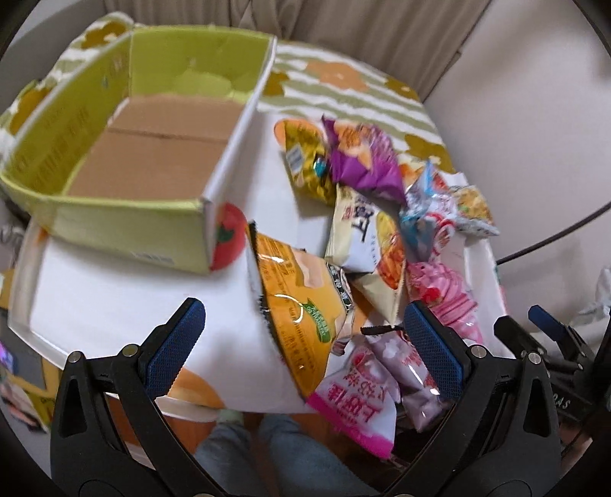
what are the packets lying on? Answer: they're on a white surface with a flowered, striped cloth pattern toward the back.
The point located at [115, 305] is how far from the camera? Measure in cm. Answer: 16.8 cm
The orange bag located at [301, 298] closer than the purple bag located at [362, 156]? (yes/no) Answer: yes
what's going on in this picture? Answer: a gripper with blue textured pads is held over a bunch of colorful snack packets lying next to an open, empty green box.
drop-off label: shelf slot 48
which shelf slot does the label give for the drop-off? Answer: it gives shelf slot 48.
